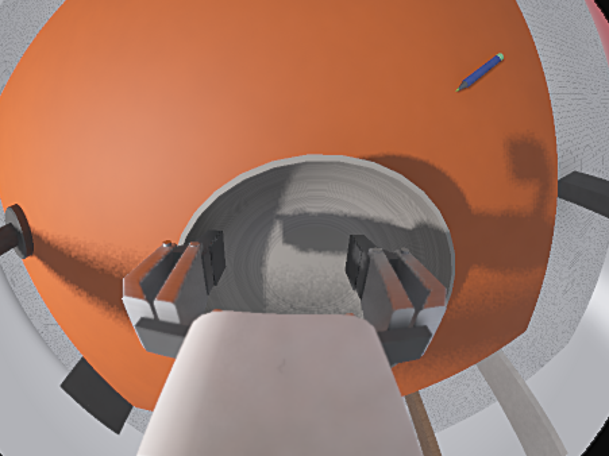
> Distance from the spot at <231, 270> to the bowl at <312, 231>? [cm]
6.9 centimeters.
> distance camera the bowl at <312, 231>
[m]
0.173 meters.
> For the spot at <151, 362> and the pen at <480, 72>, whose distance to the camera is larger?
The spot at <151, 362>.
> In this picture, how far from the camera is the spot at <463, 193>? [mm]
169 millimeters.
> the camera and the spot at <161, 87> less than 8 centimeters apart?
No.
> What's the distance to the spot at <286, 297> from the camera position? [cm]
19.4 centimeters.
